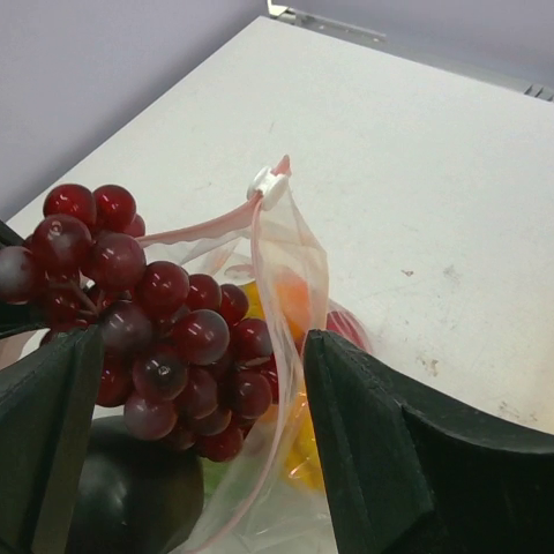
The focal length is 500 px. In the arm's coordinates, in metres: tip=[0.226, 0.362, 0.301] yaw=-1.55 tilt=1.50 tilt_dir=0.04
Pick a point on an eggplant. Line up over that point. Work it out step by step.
Eggplant: pixel (141, 484)
Where the gripper would land: (250, 426)
Gap right in the image ≈ -0.044 m
Gap up in the image ≈ -0.022 m
Image right, in the arm's axes = (cos(yaw), sin(yaw)) = (cos(-1.55), sin(-1.55)) = (0.021, -1.000)
Image up, in the arm's axes = (-sin(yaw), cos(yaw)) = (1.000, 0.021)
Move = gap right × image right + gap up × image up = -0.044 × (0.021, -1.000) + (-0.022) × (1.000, 0.021) = (-0.023, 0.044) m
Goal = tip + move = (0.226, 0.362) + (-0.023, 0.044) = (0.203, 0.406) m
Distance to move = √((-0.023)² + 0.044²) = 0.050 m
Already lined up (within 0.02 m)? 0.050 ≥ 0.02, so no
